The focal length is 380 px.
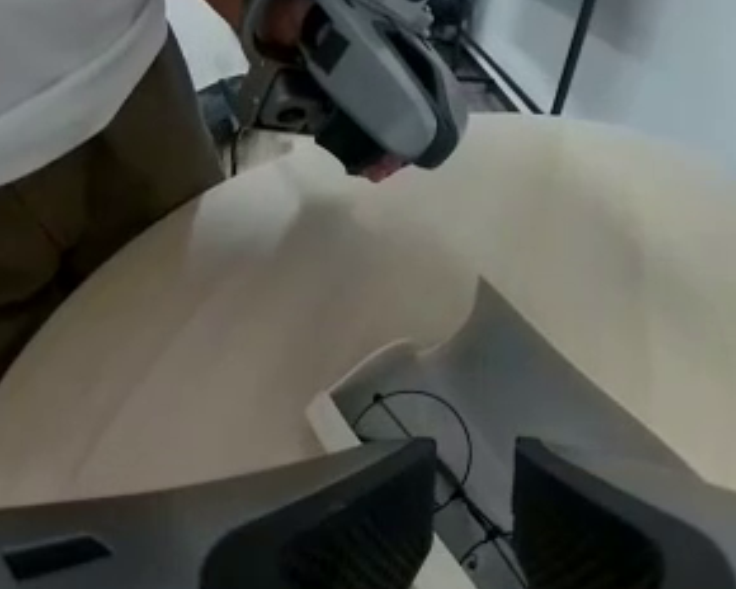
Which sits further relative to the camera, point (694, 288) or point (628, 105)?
point (628, 105)

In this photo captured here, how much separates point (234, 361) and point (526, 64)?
6.996 ft

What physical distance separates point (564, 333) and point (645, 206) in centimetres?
19.1

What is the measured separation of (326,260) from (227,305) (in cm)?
6.8

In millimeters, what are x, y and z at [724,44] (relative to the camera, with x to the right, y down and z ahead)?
(908, -678, 601)

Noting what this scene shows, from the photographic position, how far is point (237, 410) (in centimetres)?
20.0

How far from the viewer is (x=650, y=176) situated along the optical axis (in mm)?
323

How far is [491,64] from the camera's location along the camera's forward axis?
2.075 meters

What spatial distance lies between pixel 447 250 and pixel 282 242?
0.115m

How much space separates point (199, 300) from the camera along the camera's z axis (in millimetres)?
244

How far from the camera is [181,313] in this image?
9.38 inches

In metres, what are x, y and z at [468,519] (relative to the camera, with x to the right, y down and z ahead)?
(0.038, 0.099, 0.153)

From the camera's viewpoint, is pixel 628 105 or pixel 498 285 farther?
pixel 628 105

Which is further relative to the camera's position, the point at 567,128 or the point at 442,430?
the point at 567,128

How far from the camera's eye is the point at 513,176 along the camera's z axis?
32.0 cm

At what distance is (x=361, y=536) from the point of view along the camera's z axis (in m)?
0.080

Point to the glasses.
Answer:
(417, 427)

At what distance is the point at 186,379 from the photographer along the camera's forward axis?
0.694 feet
